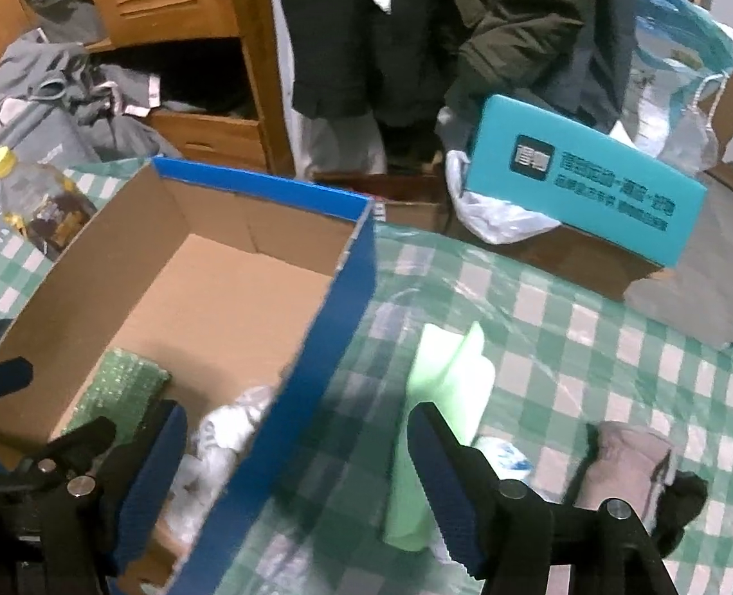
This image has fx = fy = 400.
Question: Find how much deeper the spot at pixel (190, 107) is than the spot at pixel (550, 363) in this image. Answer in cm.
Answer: 53.4cm.

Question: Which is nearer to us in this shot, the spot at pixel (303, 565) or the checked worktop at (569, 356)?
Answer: The spot at pixel (303, 565).

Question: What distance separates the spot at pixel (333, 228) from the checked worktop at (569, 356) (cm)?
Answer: 24.2cm.

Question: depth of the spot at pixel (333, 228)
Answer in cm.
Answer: 30.4cm.

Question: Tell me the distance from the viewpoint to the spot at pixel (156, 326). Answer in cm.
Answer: 34.4cm.

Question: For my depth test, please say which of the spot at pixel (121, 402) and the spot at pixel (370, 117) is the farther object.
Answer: The spot at pixel (370, 117).

